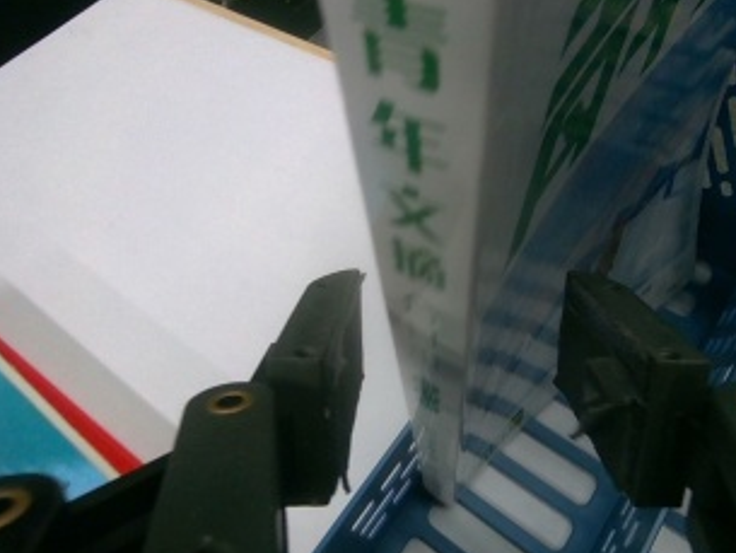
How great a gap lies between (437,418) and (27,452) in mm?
212

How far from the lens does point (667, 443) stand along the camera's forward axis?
0.07 metres

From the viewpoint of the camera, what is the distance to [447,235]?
0.07m

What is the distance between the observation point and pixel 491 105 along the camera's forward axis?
48 mm

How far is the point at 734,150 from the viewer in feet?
0.76

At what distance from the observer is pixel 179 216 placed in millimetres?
370

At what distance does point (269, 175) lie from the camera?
376 mm

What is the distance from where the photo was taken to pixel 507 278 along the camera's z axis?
0.09m

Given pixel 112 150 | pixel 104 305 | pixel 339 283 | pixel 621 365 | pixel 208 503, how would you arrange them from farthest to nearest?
pixel 112 150, pixel 104 305, pixel 339 283, pixel 621 365, pixel 208 503

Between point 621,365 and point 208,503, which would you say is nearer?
point 208,503

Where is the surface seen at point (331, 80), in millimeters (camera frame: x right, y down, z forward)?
(-27, -154, 417)

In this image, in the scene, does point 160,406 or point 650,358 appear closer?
point 650,358

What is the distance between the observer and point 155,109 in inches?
16.92

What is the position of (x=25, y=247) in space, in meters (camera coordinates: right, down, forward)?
(-0.233, -0.020, 0.378)

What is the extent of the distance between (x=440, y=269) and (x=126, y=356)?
29.6cm

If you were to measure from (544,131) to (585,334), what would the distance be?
0.04 m

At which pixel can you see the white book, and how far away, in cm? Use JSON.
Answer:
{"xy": [423, 167], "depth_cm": 5.7}

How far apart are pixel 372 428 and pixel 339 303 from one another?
0.660 feet
